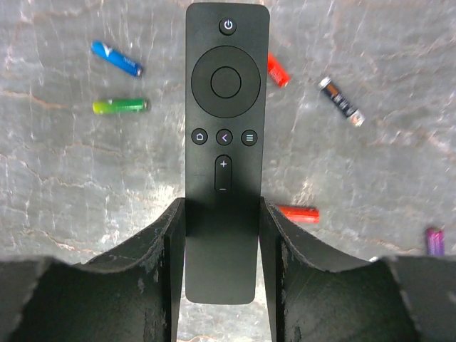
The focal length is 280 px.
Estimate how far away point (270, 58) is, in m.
0.203
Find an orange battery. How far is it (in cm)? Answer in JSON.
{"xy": [276, 71], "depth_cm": 20.3}
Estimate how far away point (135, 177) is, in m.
0.233
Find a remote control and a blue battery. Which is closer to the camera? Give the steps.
Remote control: at (226, 35), depth ≈ 12.4 cm
Blue battery: at (100, 49), depth ≈ 21.4 cm
Compare the depths: 12.4 < 21.4
Closer to the camera: remote control
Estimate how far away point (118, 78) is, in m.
0.226
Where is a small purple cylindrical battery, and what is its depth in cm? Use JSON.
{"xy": [434, 235], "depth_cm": 20.5}
